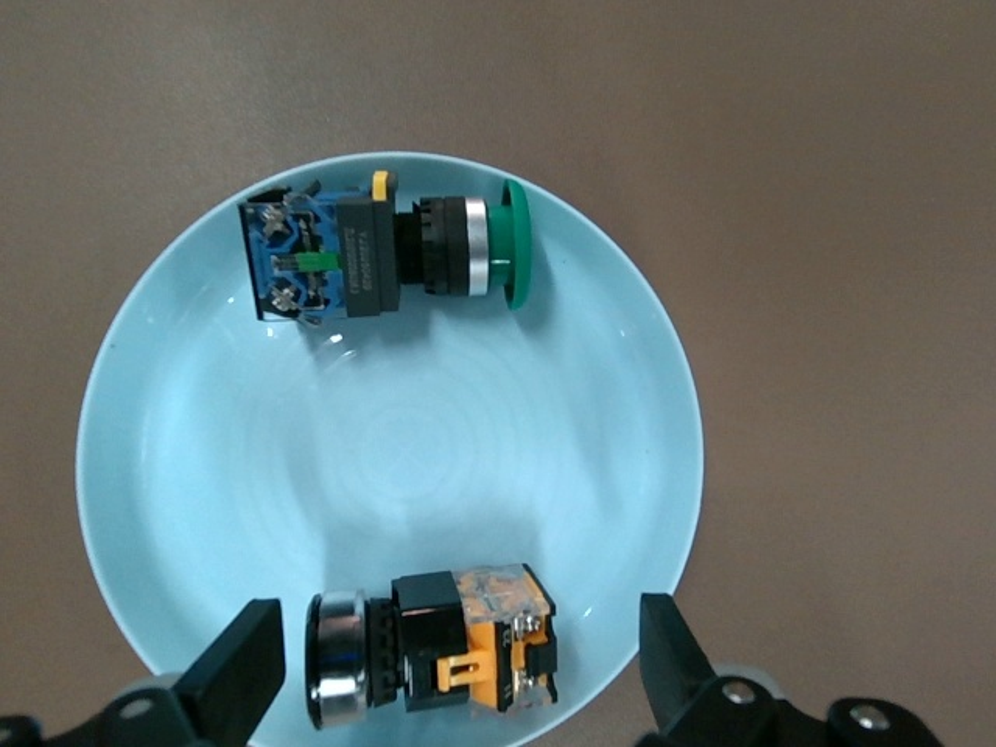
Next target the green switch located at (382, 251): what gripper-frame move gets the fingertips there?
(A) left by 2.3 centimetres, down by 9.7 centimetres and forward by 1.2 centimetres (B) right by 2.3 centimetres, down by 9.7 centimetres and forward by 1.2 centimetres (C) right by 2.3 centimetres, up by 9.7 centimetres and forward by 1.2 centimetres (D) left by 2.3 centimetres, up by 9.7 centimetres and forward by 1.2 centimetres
D
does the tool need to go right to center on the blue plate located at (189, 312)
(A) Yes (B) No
B
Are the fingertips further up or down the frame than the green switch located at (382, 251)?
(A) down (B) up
A
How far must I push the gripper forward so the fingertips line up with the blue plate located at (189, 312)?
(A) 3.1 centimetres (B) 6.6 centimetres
A
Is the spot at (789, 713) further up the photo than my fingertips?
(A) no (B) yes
A
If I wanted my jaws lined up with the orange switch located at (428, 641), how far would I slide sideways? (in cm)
left by 1.0 centimetres
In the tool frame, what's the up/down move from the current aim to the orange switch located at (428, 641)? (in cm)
down by 0.8 centimetres
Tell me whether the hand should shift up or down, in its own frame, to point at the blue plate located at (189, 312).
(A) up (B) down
A
